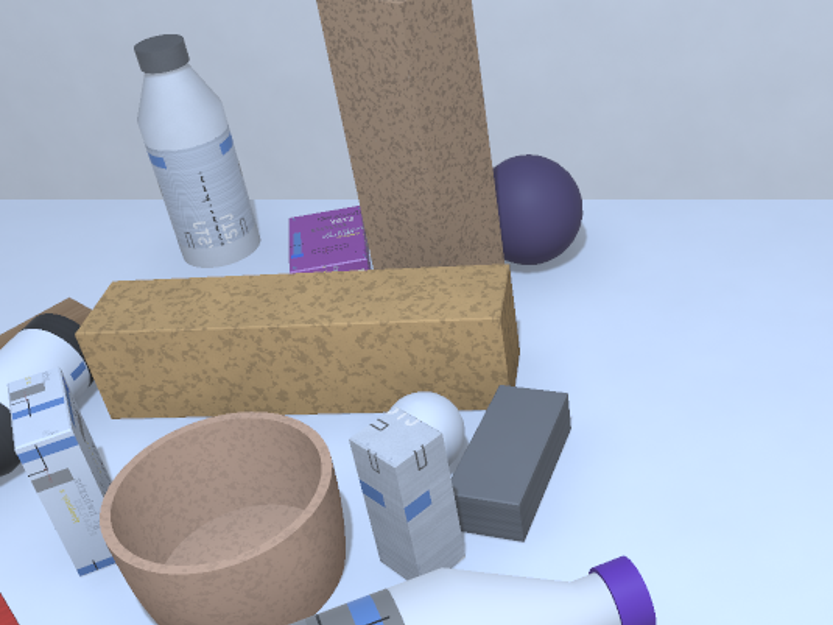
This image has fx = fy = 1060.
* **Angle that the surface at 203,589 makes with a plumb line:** 1 deg
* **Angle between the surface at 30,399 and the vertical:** 90 deg
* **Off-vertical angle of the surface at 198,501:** 8 deg
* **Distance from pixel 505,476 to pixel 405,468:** 7.0 centimetres
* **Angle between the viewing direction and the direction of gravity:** 57 deg
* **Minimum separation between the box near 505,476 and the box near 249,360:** 0.8 centimetres
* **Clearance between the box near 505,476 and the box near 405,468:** 0.7 centimetres
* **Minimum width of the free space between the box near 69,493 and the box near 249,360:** 5.6 centimetres
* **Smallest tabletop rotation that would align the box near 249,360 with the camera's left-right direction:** 9 deg
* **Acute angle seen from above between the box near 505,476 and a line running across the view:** 68 deg
